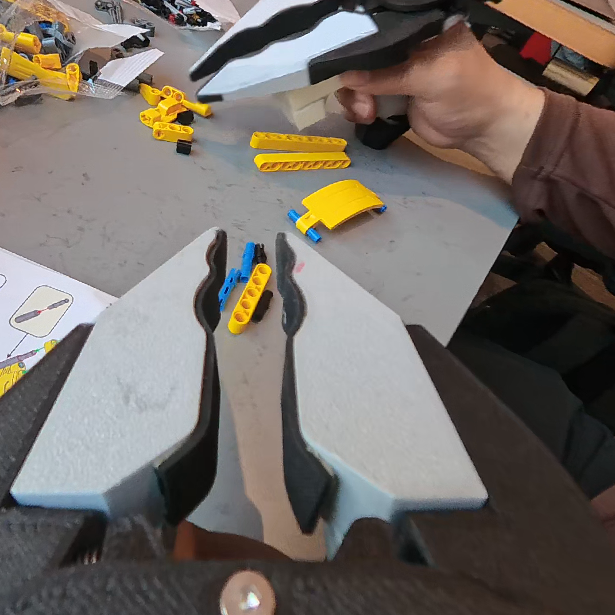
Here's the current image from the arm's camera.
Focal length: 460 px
the spot at pixel (326, 42) to the spot at pixel (258, 220) straight line (m) = 0.101
camera depth of the spot at pixel (413, 375) (m) = 0.087
est. distance the spot at pixel (64, 47) to the spot at pixel (297, 278) (m) = 0.268
the spot at pixel (326, 42) z-depth (m) = 0.241
the spot at pixel (297, 278) range from camera (m) = 0.109
nearer of the spot at pixel (64, 47) and the spot at pixel (39, 285) = spot at pixel (39, 285)
camera depth of the spot at pixel (258, 220) (m) = 0.250
distance camera to the spot at pixel (147, 607) (m) = 0.050
